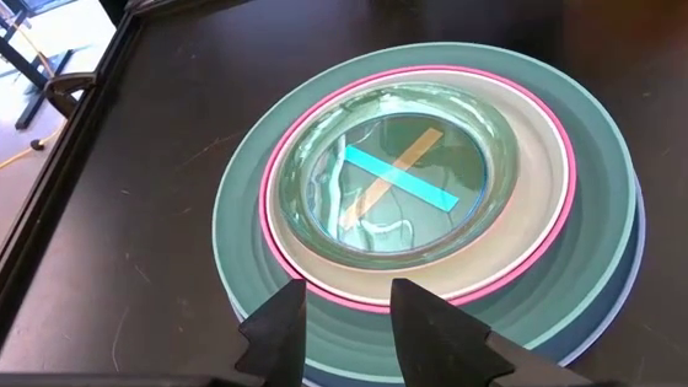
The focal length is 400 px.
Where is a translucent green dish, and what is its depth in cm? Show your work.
Location: (445, 186)
Endpoints: (276, 190), (517, 161)
Span in pixels = sqrt((517 - 276)**2 + (190 - 161)**2) = 243 px
True span ~ 15.1 cm
Distance = focal length * true span / span in pixels = 400 * 15.1 / 243 = 24.9 cm
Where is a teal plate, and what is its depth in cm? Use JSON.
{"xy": [537, 306], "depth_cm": 19.0}
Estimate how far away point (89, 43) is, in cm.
281.3
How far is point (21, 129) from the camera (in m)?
2.520
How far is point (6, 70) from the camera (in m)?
3.092
